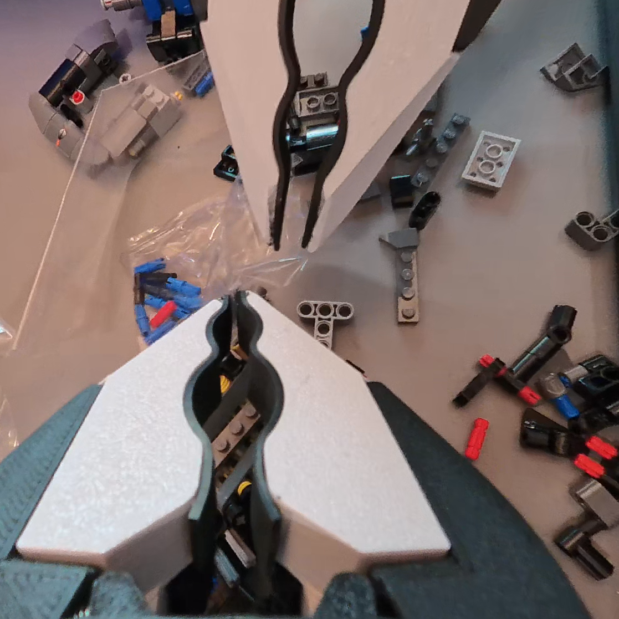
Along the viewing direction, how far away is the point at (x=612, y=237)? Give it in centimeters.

19.6 cm

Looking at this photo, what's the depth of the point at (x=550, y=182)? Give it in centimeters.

21.3 cm

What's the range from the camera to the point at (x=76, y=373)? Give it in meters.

0.194 m

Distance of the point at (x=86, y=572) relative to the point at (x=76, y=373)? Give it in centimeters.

16.1 cm

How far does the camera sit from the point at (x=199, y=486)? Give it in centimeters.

6.9 cm

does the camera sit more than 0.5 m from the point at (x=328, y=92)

No

